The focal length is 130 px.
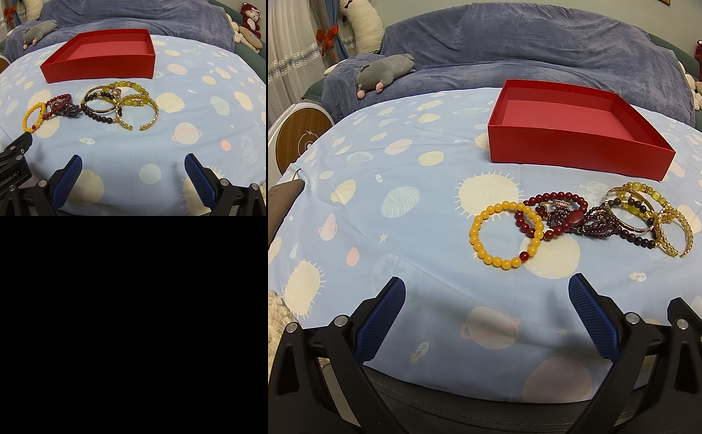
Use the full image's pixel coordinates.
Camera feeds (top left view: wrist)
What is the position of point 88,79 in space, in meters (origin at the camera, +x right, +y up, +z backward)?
(-0.091, 0.060, -0.247)

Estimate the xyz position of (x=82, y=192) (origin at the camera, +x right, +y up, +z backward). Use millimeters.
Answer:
(-56, -91, -109)

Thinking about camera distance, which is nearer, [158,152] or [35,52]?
[158,152]

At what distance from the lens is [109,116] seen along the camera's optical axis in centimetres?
18.3

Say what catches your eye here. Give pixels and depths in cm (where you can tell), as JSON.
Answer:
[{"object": "plain gold ring bangle", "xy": [100, 100]}, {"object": "empty red box", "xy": [100, 69], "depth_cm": 22.9}, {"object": "open gold bangle", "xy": [139, 111]}]

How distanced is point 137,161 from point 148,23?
1.031 m

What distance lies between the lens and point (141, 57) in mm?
209

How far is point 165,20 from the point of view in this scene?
1007mm

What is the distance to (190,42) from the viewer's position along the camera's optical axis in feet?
1.493

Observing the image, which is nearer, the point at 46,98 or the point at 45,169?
the point at 45,169

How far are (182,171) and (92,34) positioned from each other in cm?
46.4

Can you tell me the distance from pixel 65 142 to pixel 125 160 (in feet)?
0.279

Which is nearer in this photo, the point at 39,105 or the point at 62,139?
the point at 62,139

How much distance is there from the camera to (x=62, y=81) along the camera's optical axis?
0.248 meters

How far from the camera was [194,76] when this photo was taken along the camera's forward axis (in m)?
0.257

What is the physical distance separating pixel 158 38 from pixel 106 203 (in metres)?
0.524

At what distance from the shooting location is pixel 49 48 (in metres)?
0.459

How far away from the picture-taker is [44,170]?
120 mm
